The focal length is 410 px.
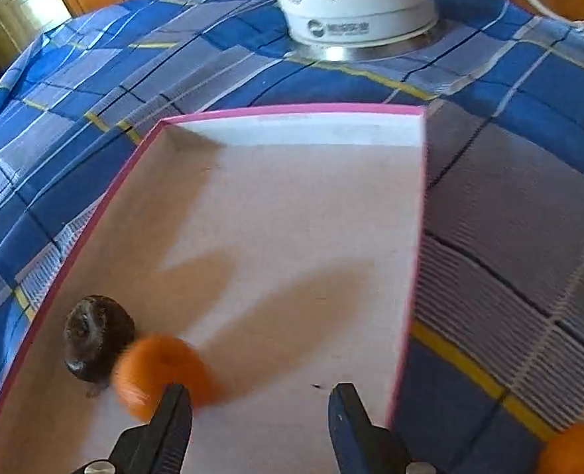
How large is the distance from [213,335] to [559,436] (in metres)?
0.16

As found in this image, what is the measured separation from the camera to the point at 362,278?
0.632ft

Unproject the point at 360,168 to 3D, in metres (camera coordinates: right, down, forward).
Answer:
(0.041, -0.041, 0.240)

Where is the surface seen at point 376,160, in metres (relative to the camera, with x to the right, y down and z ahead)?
(0.051, -0.047, 0.240)

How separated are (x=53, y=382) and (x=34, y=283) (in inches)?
3.80

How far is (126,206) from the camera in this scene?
0.837ft

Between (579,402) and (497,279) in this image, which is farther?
(497,279)

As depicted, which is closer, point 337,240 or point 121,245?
point 337,240

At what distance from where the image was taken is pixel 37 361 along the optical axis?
0.19 meters

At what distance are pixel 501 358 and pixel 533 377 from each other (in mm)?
18

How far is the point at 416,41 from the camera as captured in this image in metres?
0.33

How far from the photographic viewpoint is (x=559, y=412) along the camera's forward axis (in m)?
0.13

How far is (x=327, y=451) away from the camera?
14.5 centimetres

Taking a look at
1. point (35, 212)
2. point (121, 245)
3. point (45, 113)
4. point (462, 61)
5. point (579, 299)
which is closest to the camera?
point (579, 299)

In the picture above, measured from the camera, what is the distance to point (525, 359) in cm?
15.3

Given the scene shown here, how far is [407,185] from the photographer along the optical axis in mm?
223

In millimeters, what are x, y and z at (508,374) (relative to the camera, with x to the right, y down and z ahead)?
(94, 56, 151)

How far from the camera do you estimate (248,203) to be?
244 mm

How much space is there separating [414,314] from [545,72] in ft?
0.84

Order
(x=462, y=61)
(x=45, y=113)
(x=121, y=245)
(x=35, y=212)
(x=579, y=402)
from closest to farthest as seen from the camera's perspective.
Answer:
(x=579, y=402), (x=121, y=245), (x=35, y=212), (x=462, y=61), (x=45, y=113)

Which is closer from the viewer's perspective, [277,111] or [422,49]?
[277,111]

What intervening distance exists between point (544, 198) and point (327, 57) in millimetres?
230

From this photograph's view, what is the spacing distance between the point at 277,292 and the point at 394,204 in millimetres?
79
